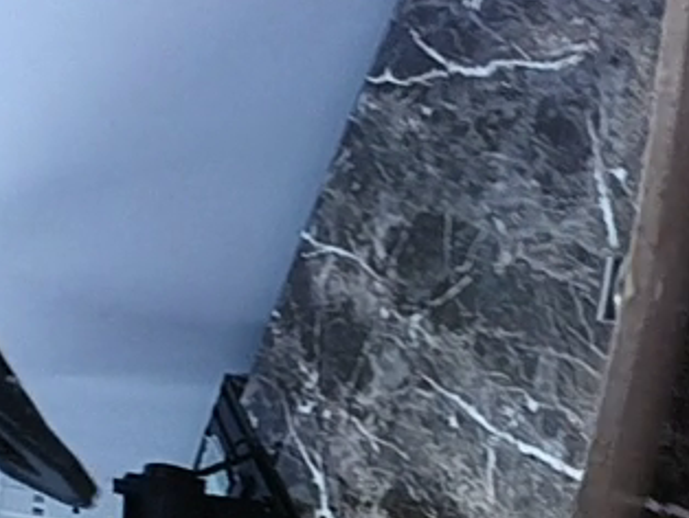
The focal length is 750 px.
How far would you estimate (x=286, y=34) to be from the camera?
695mm

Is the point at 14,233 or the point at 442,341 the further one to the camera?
the point at 14,233

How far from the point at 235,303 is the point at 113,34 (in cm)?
30.0

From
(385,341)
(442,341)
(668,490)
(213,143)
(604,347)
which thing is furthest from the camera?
(213,143)

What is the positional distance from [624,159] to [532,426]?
159mm

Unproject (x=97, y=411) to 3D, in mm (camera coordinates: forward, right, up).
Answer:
(761, -264, -160)

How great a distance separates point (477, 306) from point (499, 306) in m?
0.020

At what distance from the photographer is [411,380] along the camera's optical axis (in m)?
0.519

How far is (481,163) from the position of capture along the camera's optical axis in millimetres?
507

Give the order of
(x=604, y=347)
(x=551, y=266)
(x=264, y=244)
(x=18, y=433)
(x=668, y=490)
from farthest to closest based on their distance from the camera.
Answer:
(x=264, y=244) → (x=551, y=266) → (x=604, y=347) → (x=668, y=490) → (x=18, y=433)

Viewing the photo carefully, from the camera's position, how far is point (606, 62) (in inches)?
16.56

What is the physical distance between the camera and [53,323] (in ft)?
2.336

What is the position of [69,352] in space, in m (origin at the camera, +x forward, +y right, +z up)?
(0.727, -0.280, -0.094)

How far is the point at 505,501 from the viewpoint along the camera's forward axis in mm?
410

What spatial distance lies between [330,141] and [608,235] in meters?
0.404

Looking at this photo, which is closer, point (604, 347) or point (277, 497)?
point (604, 347)

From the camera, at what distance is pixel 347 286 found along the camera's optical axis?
2.060ft

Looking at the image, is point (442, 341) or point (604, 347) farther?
point (442, 341)

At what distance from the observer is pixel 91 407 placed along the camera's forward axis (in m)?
0.758

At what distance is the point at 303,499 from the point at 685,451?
369 mm

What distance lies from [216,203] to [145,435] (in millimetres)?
271

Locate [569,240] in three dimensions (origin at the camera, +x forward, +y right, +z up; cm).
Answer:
(41.7, 12.9, 1.1)

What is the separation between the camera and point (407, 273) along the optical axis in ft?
1.818
